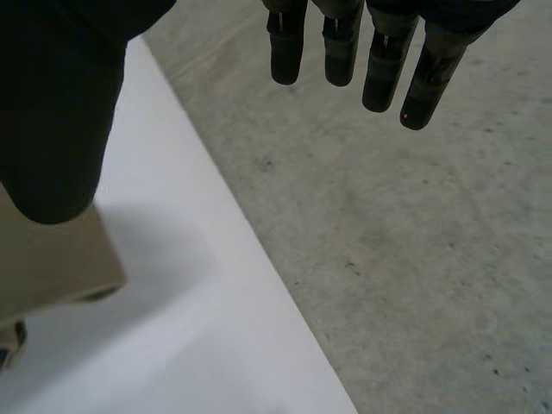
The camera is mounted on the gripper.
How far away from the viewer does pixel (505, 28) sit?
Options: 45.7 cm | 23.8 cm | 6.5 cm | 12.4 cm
45.7 cm
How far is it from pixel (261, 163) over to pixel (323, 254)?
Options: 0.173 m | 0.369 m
0.173 m
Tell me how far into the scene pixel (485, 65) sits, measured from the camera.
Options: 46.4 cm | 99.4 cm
46.4 cm
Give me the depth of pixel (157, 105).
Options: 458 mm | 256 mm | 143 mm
458 mm
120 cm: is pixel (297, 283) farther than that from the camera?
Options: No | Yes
No
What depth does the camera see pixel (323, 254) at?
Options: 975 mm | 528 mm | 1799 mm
528 mm
